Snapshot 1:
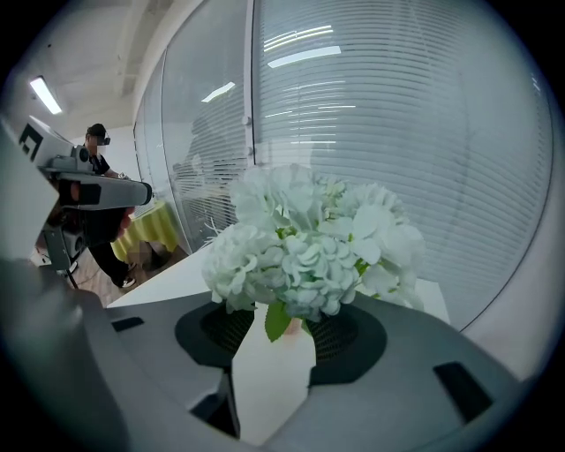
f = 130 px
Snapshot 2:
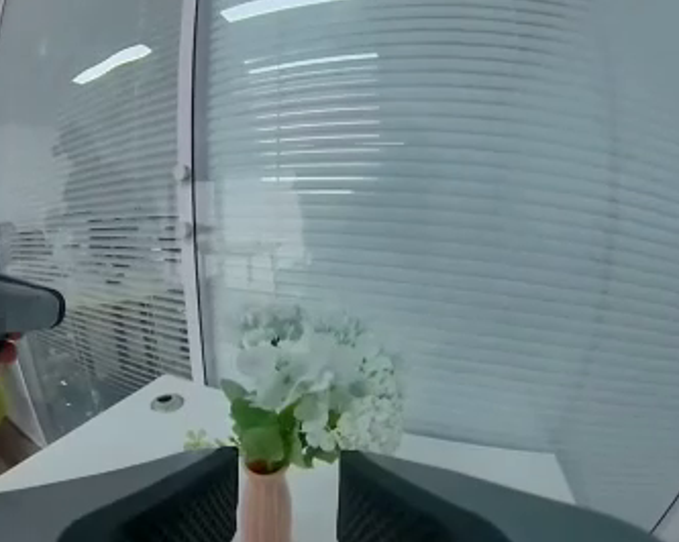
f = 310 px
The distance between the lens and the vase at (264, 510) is 23.6cm.
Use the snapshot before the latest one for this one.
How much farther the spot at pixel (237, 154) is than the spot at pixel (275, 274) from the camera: 43.8cm.
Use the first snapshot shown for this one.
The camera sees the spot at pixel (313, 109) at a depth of 30.4cm.
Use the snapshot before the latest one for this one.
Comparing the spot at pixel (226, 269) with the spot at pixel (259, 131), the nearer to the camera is the spot at pixel (226, 269).
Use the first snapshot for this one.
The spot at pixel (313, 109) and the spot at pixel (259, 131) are 19.9cm apart.
